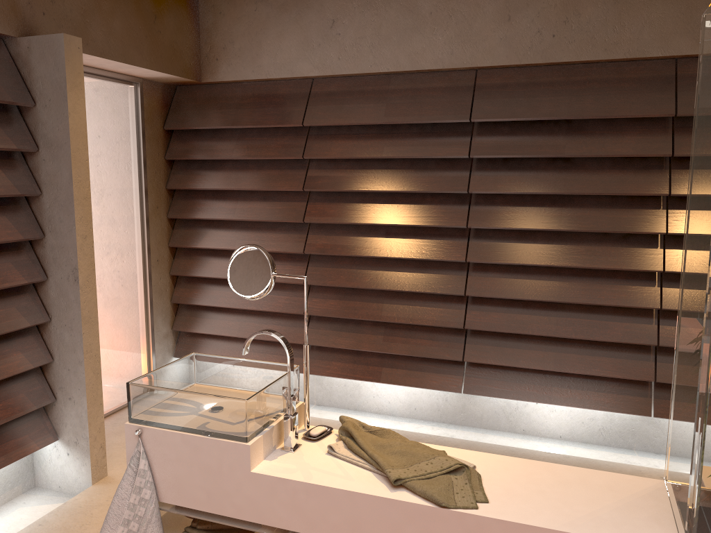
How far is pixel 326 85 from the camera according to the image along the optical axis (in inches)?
144

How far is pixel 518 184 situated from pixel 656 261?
2.57 feet

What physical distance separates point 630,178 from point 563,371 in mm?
1060

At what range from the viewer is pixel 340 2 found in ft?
11.5

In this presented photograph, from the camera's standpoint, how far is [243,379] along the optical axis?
2.07 metres

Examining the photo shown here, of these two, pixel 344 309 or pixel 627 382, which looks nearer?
pixel 627 382

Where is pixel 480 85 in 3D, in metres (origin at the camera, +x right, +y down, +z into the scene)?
(0.68, -0.98, 3.34)

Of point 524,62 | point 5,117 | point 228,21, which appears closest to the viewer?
point 5,117

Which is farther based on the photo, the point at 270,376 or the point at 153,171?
the point at 153,171

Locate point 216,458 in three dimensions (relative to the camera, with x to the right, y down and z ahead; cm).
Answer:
(-39, 54, 174)

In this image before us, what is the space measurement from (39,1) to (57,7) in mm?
101

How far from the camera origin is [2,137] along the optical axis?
253cm

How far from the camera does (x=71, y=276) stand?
271 cm

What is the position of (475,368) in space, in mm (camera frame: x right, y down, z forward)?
(686, 583, 3528)

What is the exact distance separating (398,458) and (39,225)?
1.97 meters

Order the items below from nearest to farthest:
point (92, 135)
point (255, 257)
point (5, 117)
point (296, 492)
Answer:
point (296, 492) < point (255, 257) < point (5, 117) < point (92, 135)

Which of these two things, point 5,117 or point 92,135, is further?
point 92,135

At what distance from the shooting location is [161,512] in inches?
79.2

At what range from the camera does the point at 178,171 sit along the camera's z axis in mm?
4019

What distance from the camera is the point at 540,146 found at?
3194 mm

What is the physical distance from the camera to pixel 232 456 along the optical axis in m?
1.72

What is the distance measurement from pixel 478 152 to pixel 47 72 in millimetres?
2089

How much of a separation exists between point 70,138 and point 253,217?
135cm
